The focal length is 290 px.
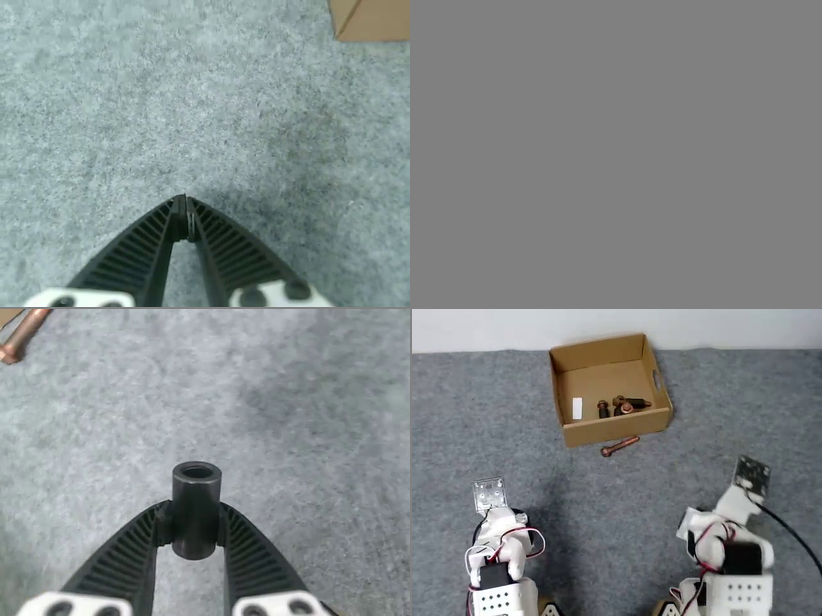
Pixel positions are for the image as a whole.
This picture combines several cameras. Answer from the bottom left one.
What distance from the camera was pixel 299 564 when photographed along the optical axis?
0.205 meters

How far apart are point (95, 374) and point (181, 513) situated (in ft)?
0.532

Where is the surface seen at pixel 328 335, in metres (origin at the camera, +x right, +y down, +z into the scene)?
(0.080, -0.087, 0.198)

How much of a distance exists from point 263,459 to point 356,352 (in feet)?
0.309

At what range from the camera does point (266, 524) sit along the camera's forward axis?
0.208 meters

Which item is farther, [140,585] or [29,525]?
[29,525]

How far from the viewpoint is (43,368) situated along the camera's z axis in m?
0.235

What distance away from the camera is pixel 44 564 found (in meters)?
0.239

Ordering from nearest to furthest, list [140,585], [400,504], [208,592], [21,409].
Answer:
1. [140,585]
2. [400,504]
3. [208,592]
4. [21,409]

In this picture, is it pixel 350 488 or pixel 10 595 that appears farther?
pixel 10 595

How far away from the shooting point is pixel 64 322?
0.230 m

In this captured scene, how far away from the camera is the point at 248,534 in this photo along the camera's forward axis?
10.8 centimetres

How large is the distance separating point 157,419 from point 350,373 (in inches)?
5.50

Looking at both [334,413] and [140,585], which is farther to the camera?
[334,413]

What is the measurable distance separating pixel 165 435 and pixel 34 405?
11.4 cm

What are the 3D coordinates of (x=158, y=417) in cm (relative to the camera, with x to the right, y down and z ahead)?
(-4.0, -3.4, 22.0)

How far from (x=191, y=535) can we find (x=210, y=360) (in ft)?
0.459

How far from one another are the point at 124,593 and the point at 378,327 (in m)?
0.216

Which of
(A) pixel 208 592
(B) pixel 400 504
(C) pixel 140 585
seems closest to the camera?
(C) pixel 140 585

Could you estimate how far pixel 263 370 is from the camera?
0.675 feet

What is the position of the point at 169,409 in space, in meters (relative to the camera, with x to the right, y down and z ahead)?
(-0.032, -0.040, 0.218)

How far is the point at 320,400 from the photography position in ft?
0.656

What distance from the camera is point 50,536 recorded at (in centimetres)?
23.8
